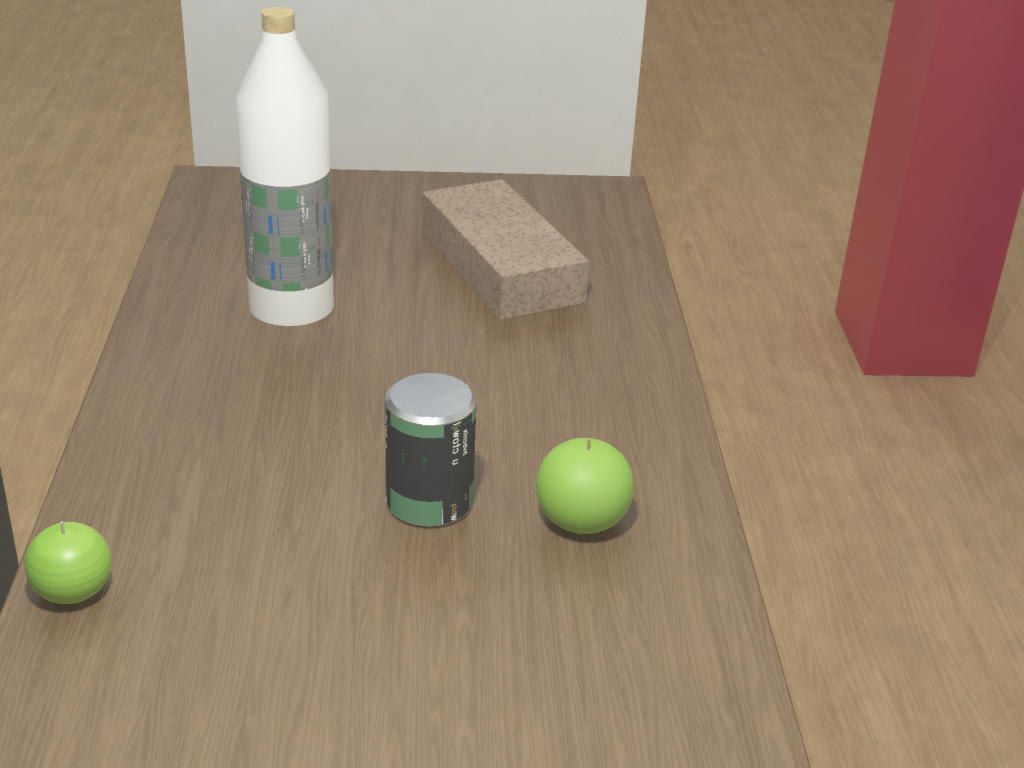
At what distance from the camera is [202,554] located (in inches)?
44.42

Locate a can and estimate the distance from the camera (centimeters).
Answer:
(430, 449), 112.2 centimeters

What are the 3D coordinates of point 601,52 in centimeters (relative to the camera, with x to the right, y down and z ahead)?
(12.0, -44.5, 189.0)

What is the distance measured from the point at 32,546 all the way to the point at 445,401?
0.33m

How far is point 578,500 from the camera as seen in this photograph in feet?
3.70

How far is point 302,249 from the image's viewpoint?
1.39m

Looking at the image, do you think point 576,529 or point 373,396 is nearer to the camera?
point 576,529

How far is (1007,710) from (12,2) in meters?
3.56

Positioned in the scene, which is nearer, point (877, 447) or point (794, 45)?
point (877, 447)

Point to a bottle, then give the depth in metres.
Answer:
(285, 178), 1.345 metres

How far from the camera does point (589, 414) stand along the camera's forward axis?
1322mm

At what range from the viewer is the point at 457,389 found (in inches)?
45.14

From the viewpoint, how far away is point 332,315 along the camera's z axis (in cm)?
145.5

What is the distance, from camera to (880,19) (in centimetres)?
448.3

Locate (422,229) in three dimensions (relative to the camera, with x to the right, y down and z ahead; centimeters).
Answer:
(-10.3, -17.8, 161.9)

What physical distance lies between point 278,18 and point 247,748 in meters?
0.67

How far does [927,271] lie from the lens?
254.7cm

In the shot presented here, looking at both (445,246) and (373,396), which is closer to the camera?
(373,396)

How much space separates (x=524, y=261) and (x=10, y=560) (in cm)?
102.5
